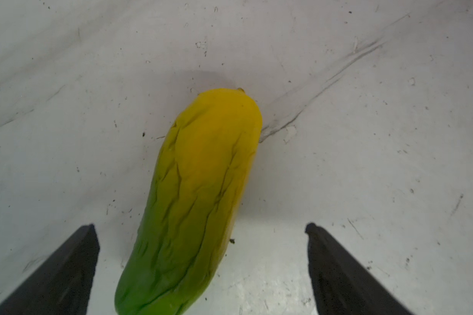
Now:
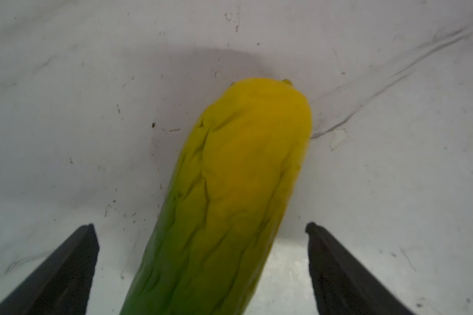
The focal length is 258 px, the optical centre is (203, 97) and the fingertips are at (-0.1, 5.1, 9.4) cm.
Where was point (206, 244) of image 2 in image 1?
[179, 212]
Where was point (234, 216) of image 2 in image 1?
[199, 188]
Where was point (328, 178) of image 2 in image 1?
[284, 165]
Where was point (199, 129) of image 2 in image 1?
[173, 128]
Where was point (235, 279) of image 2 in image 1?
[203, 238]
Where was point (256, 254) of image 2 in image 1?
[218, 217]
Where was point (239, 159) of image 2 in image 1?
[201, 146]
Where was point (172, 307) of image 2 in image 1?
[158, 266]
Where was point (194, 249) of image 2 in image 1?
[171, 217]
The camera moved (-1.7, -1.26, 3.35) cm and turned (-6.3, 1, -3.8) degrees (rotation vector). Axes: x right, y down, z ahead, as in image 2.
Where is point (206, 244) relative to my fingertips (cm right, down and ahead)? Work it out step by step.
In image 1: (179, 212)
Lens distortion: small
Corrected for the turn = (179, 212) rotated by (6.3, -1, 3.8) degrees = (169, 178)
Shift in y = 178 - 244 = -66 px
Pixels from centre = 178 - 97 = 81 px
Depth = (focal length · move down - pixels from centre · move ahead) / shift = (258 · (-1.26) - 81 · 3.35) / (-66) = (-325.08 - 271.35) / (-66) = -596.43 / (-66) = 9.0 cm
Right of the camera ≈ 0.1 cm
Down from the camera ≈ 4.8 cm
From the fingertips = (right, down, depth) - fingertips = (0.1, 4.8, 9.0) - (-0.1, 5.1, 9.4) = (0.2, -0.3, -0.4) cm
Is that point where the fingertips would close? yes
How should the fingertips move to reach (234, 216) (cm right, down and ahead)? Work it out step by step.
In image 1: (199, 188)
Lens distortion: small
Corrected for the turn = (199, 188) rotated by (6.3, -1, 3.8) degrees = (190, 157)
Shift in y = 157 - 216 = -59 px
Pixels from centre = 157 - 97 = 60 px
Depth = (focal length · move down - pixels from centre · move ahead) / shift = (258 · (-1.26) - 60 · 3.35) / (-59) = (-325.08 - 201) / (-59) = -526.08 / (-59) = 8.9 cm
Right of the camera ≈ 1.1 cm
Down from the camera ≈ 3.9 cm
From the fingertips = (right, down, depth) - fingertips = (1.1, 3.9, 8.9) - (-0.1, 5.1, 9.4) = (1.2, -1.2, -0.5) cm
Is that point where the fingertips would close? maybe
